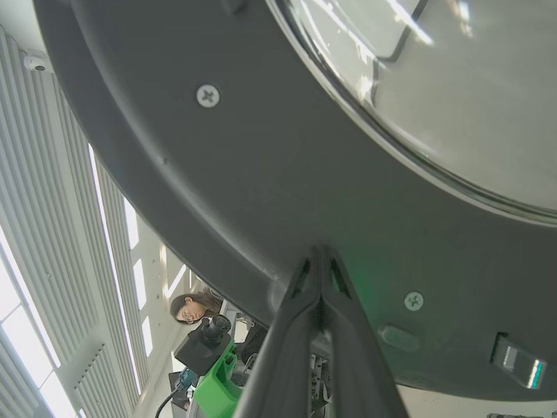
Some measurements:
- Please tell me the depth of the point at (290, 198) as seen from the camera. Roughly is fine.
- 4in
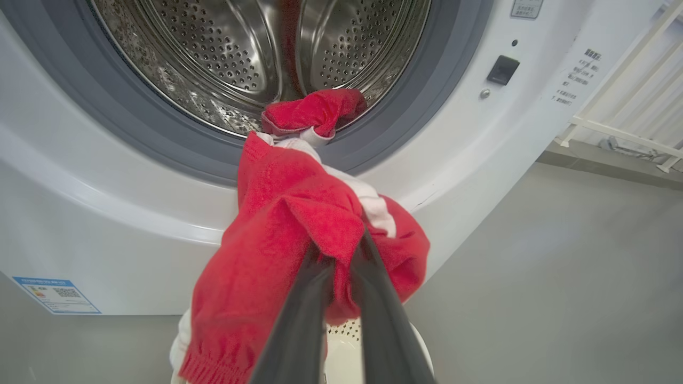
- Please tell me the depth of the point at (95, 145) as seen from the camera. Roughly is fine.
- 8in
